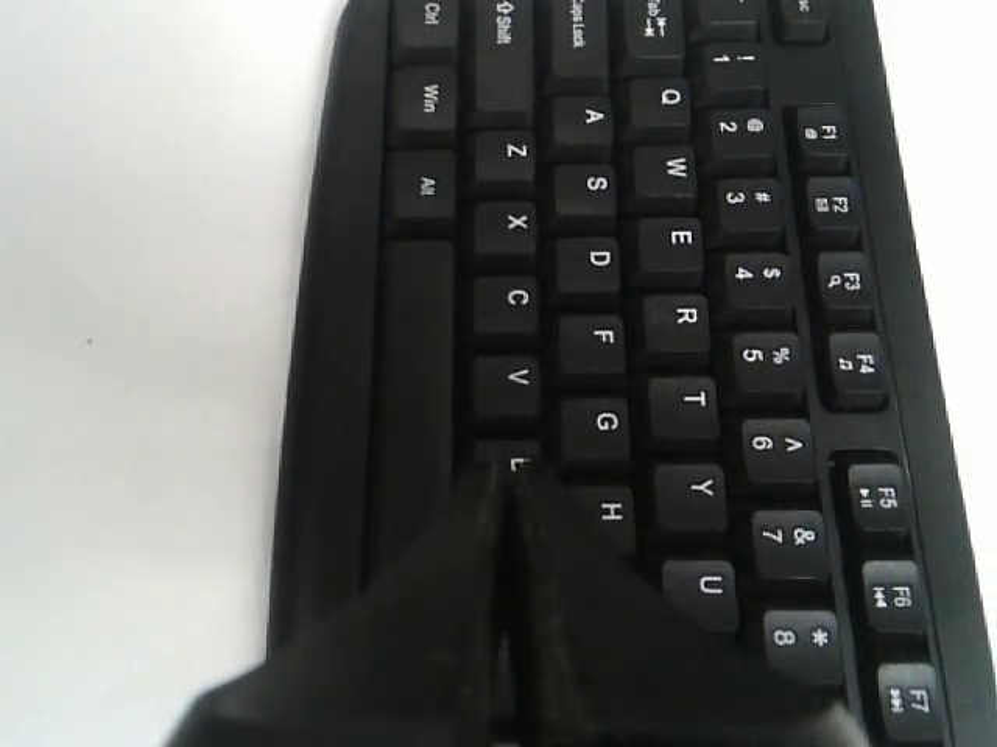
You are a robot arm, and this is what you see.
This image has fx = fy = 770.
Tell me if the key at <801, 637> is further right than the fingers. Yes.
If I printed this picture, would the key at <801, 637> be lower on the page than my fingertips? Yes.
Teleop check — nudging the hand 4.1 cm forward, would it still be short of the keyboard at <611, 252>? Yes.
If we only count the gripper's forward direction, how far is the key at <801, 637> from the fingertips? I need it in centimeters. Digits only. 1.8
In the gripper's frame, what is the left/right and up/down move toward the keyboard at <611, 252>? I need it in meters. 0.025 to the right; 0.031 up
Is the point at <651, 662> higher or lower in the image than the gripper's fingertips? Lower.
